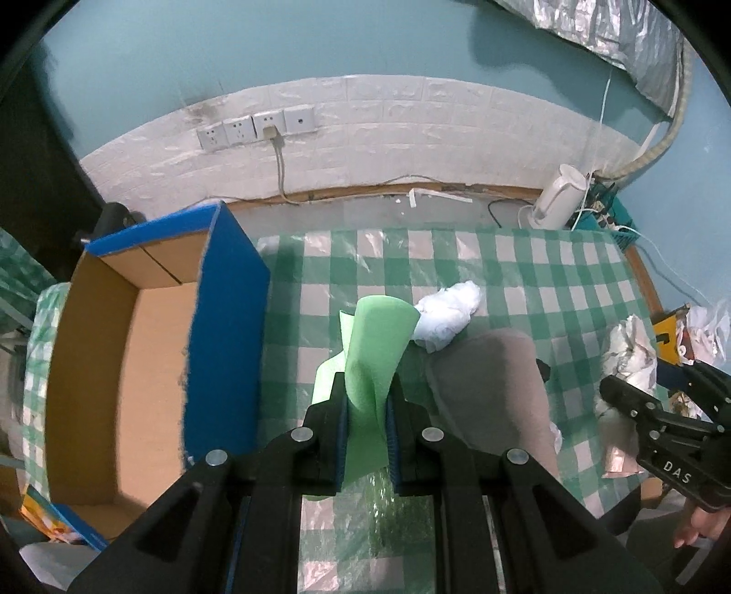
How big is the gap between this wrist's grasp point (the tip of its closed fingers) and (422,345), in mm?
147

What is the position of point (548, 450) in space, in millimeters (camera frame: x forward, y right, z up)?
(165, 146, -113)

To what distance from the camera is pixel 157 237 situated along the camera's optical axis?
0.21m

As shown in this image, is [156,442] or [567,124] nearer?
[156,442]

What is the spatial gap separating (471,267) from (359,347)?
255mm

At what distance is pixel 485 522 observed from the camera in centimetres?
4.2

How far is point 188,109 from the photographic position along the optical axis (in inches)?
19.37

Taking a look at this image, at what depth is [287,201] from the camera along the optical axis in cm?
85.1

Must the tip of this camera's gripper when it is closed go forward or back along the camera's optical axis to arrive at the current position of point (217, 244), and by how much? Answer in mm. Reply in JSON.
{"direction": "forward", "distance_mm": 46}

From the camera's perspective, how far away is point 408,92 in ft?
1.84

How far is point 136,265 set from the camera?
24.6cm

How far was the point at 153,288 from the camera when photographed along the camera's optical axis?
0.964 ft

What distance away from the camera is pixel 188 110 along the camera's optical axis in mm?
493

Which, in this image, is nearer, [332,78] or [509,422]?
[509,422]

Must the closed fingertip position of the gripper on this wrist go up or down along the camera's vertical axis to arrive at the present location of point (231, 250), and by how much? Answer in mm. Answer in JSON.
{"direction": "up", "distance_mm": 79}

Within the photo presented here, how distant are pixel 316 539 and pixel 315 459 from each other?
19.7cm

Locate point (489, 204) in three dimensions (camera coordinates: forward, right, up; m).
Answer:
(0.878, 0.445, 0.365)

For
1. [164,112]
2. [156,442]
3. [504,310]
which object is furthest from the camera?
[164,112]

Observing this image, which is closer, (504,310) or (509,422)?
(509,422)

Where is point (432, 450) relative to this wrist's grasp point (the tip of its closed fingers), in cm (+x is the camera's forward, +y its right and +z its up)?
(-6.1, 1.9, -0.5)

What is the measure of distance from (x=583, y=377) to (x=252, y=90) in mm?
870

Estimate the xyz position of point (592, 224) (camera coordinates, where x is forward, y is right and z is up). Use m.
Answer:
(0.731, 0.831, 0.303)

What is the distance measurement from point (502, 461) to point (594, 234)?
0.46 m

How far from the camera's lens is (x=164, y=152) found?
580 millimetres

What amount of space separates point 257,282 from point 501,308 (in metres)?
0.27

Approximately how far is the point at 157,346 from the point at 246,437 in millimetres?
173

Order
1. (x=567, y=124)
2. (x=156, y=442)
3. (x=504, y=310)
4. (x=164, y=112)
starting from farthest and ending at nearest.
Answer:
(x=567, y=124), (x=164, y=112), (x=504, y=310), (x=156, y=442)
